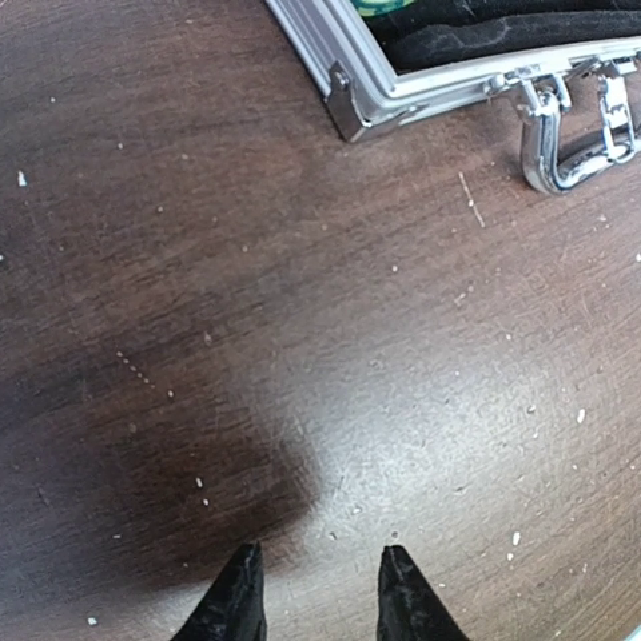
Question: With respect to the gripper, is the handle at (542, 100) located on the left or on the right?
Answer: right

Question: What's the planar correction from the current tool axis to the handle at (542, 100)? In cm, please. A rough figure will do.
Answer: 6 centimeters to the right; 10 centimeters up

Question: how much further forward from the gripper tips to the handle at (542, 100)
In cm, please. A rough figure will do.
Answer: about 6 centimeters

